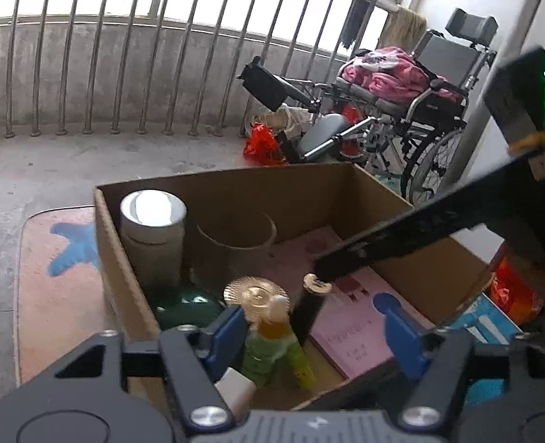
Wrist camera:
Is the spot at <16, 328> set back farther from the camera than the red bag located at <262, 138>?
No.
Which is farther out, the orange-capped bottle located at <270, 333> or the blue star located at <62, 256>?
The blue star.
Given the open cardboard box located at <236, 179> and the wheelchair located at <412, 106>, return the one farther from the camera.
The wheelchair.
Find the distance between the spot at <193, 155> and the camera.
176.5 cm.
